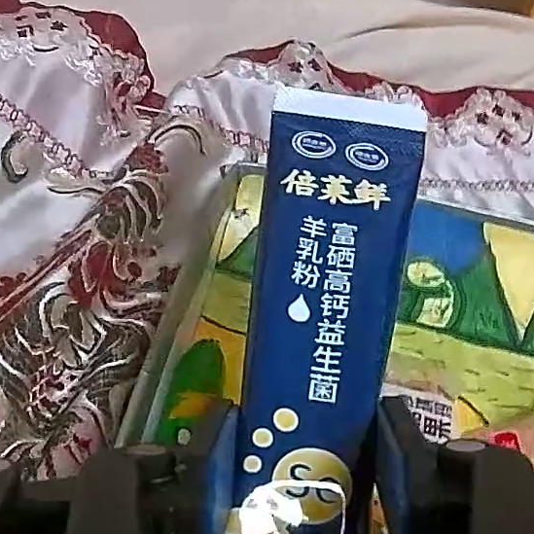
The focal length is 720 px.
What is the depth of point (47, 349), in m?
0.215
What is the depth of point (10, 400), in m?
0.197
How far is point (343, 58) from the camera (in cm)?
42.7
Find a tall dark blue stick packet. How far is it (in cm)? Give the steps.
Pixel: (346, 160)
Endpoints: (246, 348), (383, 370)
Apparent size = √((383 − 246)² + (370 − 348)²) = 139 px
True size ≈ 2.6 cm
Distance from the camera = focal length × true size / apparent size = 720 × 2.6 / 139 = 13.5 cm
